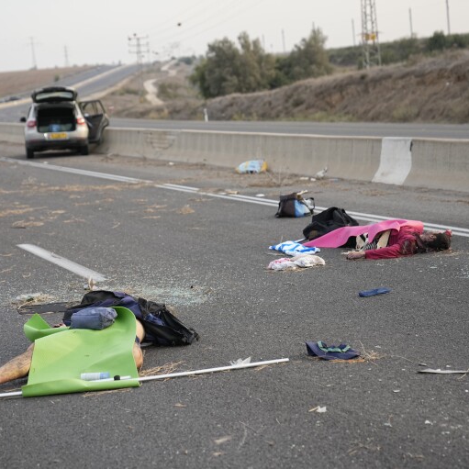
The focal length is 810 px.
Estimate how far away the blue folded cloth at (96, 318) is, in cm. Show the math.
Edges: (70, 318), (116, 318)
Physical size ≈ 29.2 cm
Size in pixels = 116 − 70 = 46 px
Distance from the camera = focal length × physical size ÷ size in pixels = 810 × 29.2 ÷ 46 = 514.2 cm
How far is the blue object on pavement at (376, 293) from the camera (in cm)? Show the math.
Edges: (358, 295), (390, 289)
Physical size ≈ 26.6 cm
Size in pixels = √((390 − 358)² + (295 − 289)²) = 33 px
Distance from the camera = focal length × physical size ÷ size in pixels = 810 × 26.6 ÷ 33 = 652.9 cm
